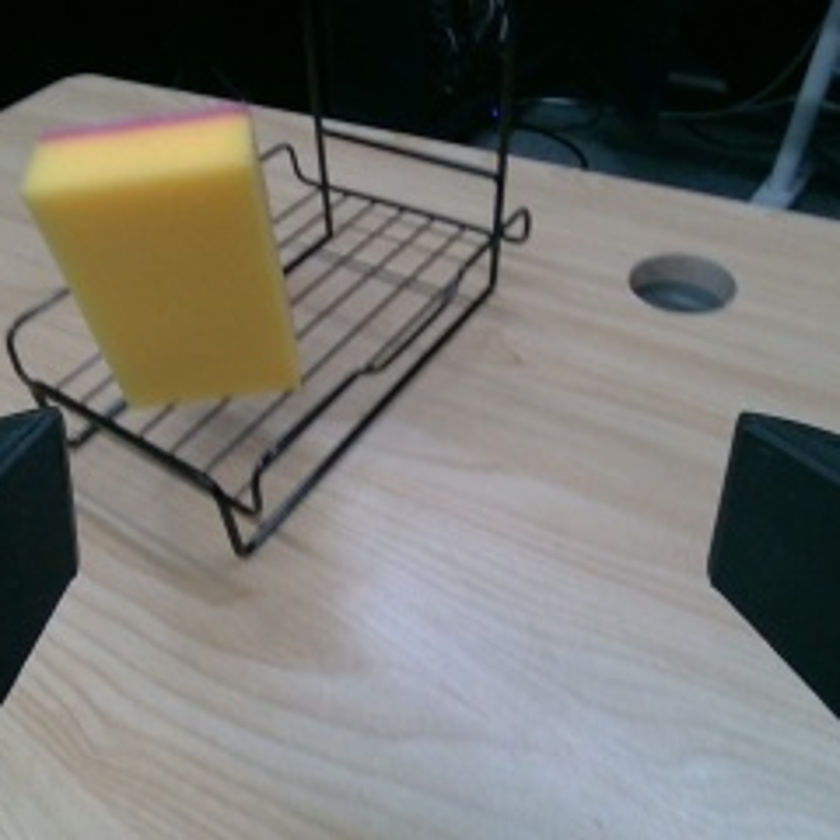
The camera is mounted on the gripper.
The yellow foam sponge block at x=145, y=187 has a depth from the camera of 22.2 cm.
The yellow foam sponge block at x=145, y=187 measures 6.9 cm across.
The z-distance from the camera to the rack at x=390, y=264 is 41.5 cm.
